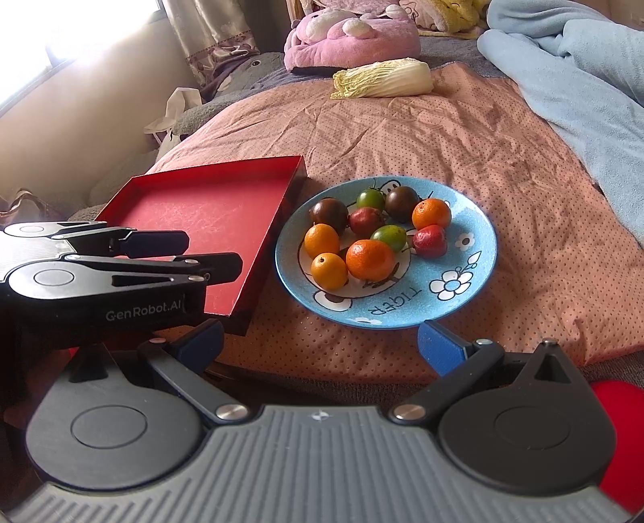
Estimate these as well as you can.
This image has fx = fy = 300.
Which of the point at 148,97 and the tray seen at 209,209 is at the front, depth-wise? The tray seen at 209,209.
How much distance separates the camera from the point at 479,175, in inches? Approximately 12.6 in.
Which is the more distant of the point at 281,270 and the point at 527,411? The point at 281,270.
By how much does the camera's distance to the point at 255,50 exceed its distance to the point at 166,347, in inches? Approximately 49.0 in.
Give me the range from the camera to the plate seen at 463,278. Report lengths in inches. Approximately 9.3 in.
